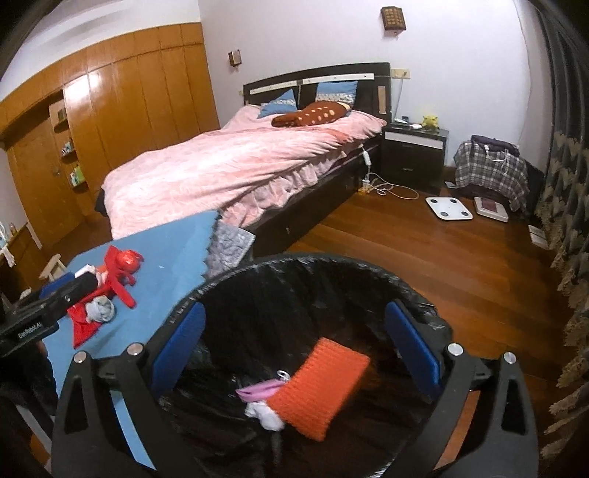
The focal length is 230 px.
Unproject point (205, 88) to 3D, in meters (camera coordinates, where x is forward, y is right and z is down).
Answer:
(2.774, -1.435, -2.436)

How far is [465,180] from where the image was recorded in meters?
1.284

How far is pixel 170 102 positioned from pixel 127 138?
2.704 feet

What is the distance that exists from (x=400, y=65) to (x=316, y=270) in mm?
1997

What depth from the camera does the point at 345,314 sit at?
12.95 inches

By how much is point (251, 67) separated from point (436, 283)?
3033 millimetres

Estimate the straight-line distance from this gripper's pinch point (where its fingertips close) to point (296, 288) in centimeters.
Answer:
21.3

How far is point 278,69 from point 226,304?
2703 mm

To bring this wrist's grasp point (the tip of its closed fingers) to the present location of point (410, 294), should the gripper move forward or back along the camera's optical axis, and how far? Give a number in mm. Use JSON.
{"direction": "forward", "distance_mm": 117}

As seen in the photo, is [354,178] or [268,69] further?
[268,69]

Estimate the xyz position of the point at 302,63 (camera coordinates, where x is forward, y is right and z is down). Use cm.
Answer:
(183.7, 7.4, -188.0)

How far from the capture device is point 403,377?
0.660ft

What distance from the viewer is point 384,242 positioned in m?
1.129

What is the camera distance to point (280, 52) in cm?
187.7

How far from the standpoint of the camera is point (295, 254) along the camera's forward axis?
1.129ft

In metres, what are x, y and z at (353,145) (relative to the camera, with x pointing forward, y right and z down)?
(1.373, 0.387, -0.644)

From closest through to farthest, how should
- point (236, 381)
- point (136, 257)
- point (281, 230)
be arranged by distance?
point (236, 381), point (136, 257), point (281, 230)

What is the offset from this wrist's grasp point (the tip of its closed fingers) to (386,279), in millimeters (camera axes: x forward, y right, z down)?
(148, 118, 14)

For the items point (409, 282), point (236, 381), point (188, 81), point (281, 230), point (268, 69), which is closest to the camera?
point (236, 381)

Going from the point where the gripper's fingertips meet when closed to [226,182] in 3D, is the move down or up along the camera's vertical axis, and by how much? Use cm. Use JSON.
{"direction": "up", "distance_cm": 26.7}

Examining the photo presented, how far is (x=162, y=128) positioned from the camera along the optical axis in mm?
2553

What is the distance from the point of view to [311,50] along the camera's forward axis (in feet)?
5.505

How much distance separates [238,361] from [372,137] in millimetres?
1712

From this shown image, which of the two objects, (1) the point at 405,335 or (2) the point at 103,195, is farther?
(2) the point at 103,195

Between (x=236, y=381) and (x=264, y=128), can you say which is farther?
(x=264, y=128)

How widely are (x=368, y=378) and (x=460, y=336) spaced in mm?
655

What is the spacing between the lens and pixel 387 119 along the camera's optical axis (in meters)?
1.638
